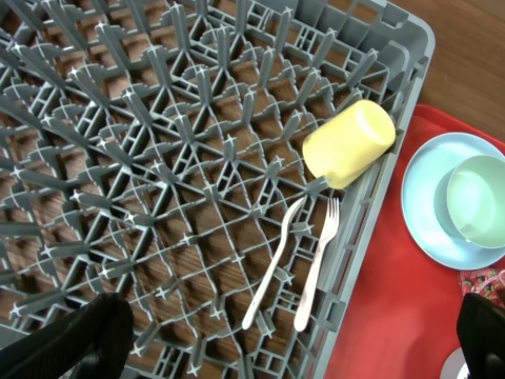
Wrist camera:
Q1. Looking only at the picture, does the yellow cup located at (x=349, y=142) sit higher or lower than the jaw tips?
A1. higher

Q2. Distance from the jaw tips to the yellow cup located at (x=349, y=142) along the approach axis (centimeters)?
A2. ~26.8 cm

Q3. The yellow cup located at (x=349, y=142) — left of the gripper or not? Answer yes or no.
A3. no

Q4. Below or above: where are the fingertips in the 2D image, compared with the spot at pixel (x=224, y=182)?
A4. below

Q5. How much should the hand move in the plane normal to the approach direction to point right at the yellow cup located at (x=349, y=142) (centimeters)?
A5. right 5.6 cm, down 3.9 cm

